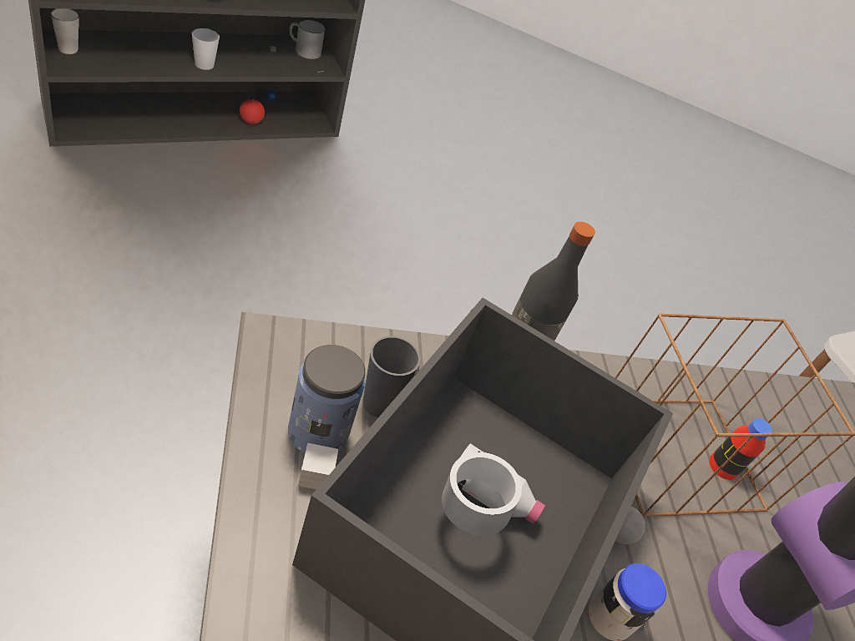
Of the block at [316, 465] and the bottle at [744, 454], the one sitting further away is the bottle.
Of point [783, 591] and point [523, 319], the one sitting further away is point [523, 319].
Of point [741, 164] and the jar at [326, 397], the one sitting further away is point [741, 164].
